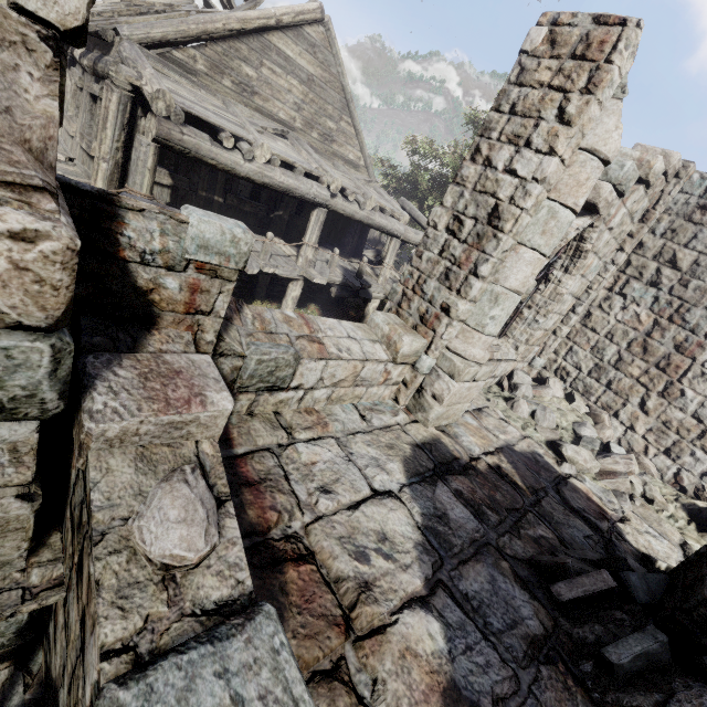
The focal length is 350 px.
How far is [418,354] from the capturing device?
549 centimetres

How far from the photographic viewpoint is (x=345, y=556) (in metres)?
3.13

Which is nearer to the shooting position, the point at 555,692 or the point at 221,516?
the point at 221,516

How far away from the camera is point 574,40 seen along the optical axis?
417 cm

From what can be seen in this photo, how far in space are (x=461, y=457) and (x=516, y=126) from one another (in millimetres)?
4648

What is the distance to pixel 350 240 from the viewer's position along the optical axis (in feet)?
47.7

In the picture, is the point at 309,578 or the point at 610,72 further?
the point at 610,72

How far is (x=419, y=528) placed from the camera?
12.4 ft

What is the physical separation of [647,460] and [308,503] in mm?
8329

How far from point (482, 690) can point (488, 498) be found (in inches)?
92.9

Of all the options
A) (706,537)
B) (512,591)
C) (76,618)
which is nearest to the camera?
(76,618)

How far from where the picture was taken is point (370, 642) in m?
2.63

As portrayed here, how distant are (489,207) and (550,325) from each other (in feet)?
16.6

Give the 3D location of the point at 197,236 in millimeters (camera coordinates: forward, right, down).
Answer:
(2371, -1048, -782)

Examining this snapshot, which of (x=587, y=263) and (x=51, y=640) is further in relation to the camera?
(x=587, y=263)

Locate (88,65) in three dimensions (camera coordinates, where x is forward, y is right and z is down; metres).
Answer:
(8.41, -6.29, -6.84)

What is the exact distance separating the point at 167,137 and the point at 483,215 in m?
6.11

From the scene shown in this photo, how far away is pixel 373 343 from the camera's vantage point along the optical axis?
5258 millimetres

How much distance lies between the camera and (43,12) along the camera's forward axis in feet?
4.75

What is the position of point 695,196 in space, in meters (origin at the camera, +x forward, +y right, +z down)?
(7.50, 7.25, -3.34)

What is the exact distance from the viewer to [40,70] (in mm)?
1368

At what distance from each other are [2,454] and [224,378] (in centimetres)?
200

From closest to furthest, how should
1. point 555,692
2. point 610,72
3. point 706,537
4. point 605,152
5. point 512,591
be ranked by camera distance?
1. point 555,692
2. point 512,591
3. point 610,72
4. point 605,152
5. point 706,537
